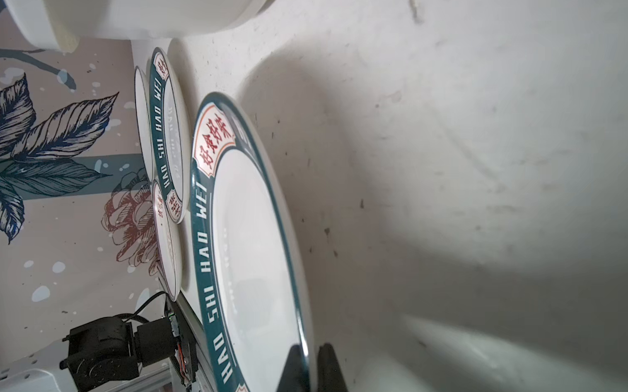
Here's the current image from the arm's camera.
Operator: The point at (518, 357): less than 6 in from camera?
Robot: Yes.
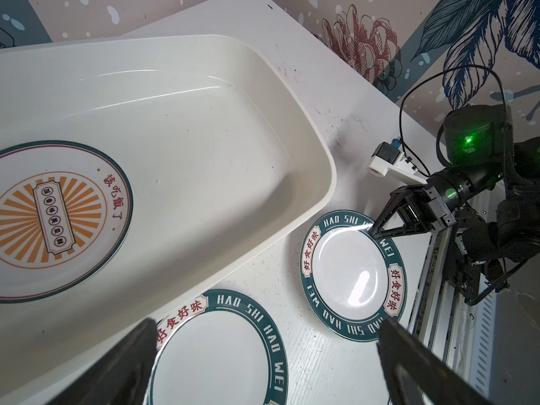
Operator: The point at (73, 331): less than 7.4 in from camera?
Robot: No.
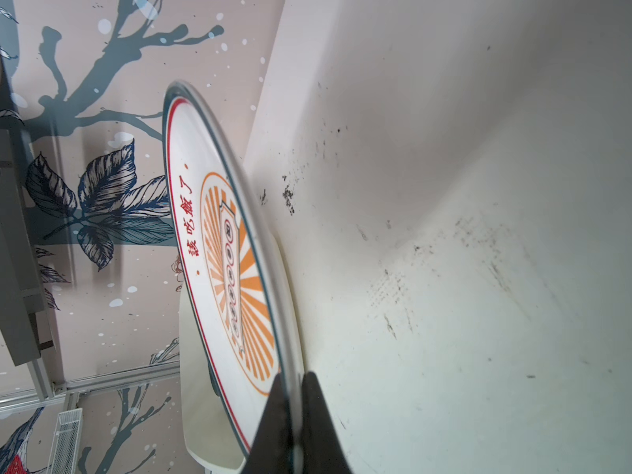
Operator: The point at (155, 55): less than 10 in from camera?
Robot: No.
